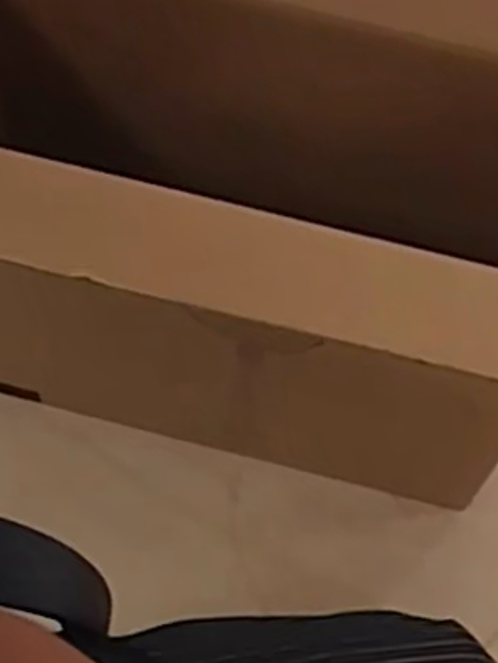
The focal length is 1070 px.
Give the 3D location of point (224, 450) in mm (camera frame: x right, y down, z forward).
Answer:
(-30, 146, 1301)

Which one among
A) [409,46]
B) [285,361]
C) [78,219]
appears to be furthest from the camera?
[285,361]

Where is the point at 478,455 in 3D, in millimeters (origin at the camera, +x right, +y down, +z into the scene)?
(251, 136, 1163)

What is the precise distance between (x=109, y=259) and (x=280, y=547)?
23.83 inches

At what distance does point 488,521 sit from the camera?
1296 millimetres

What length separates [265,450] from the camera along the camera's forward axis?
1.281 meters

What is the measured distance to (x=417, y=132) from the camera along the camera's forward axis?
1023 mm

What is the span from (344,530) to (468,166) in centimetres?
48.7

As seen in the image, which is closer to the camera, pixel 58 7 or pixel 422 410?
pixel 58 7

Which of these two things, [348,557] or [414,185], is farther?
[348,557]

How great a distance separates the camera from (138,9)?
0.990 m

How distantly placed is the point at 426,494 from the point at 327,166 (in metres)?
0.429

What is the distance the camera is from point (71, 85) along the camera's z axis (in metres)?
1.043

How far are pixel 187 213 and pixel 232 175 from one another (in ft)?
0.746

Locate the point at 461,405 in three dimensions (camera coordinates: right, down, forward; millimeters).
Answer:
(214, 75, 1078)

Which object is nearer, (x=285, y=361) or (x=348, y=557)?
(x=285, y=361)

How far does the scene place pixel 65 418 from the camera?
1.318 metres

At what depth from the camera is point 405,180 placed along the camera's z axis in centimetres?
104.9

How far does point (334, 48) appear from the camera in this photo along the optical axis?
99.2 centimetres

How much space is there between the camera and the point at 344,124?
103.2 centimetres

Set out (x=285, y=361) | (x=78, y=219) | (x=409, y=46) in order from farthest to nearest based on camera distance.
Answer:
1. (x=285, y=361)
2. (x=409, y=46)
3. (x=78, y=219)

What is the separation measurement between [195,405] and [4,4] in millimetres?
464

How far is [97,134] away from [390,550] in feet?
1.963
